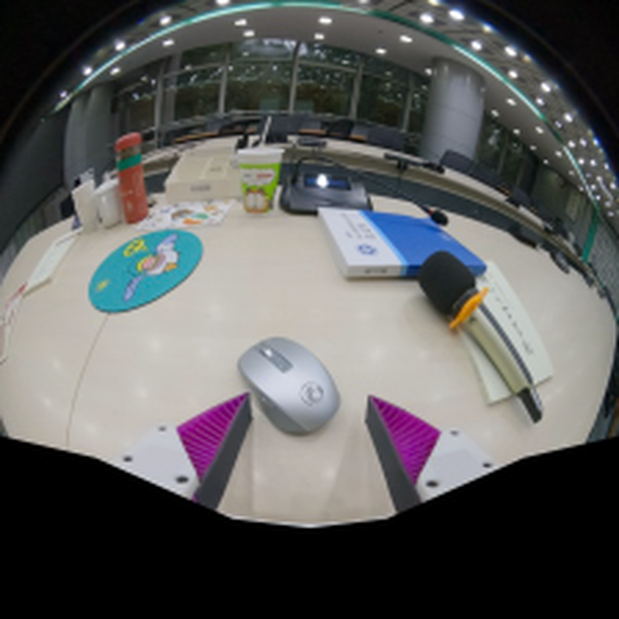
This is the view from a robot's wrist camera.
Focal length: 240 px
1. What's the camera's distance to the point at (250, 117)?
A) 268 in
B) 137 in
B
2. Distance between the point at (250, 117) and the point at (402, 482) please
A) 60 in
B) 206 in
C) 32 in
D) 111 in
B
3. Does the camera see the point at (424, 194) at a greater distance than the point at (382, 203)?
A) No
B) Yes
B
4. The point at (402, 482) is how far from the camera?
A) 3 in
B) 10 in
C) 7 in
D) 4 in
A
5. How far is the point at (327, 131) from where the picture was taken?
A) 49 in
B) 85 in
C) 28 in
B
6. Please verify whether the lens is less than 6 in from the point at (310, 341).
A) Yes
B) No
B
7. Where along the depth axis is the point at (404, 385), counting from the camera?
A) 5 in
B) 9 in
C) 1 in
D) 2 in
B
8. How far is the point at (382, 203) located from the point at (327, 131)?
A) 49 in
B) 91 in
B
